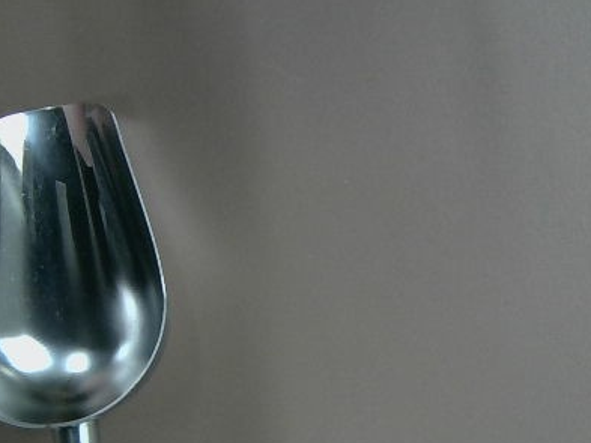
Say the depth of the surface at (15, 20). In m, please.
about 0.352 metres

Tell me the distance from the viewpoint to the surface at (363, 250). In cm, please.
about 33.6 centimetres

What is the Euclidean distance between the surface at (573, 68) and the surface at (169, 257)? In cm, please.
about 21.5 centimetres

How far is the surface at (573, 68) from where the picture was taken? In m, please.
about 0.327 metres

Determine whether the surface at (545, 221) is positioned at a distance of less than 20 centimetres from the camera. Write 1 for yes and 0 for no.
0

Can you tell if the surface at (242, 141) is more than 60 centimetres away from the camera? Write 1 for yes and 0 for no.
0

